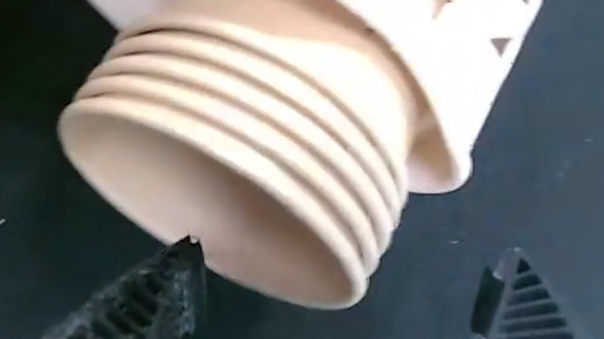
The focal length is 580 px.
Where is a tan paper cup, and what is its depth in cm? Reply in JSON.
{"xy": [171, 169], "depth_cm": 14.7}
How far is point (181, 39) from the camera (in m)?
0.107
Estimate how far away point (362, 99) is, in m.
0.106
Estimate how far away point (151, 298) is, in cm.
11.2
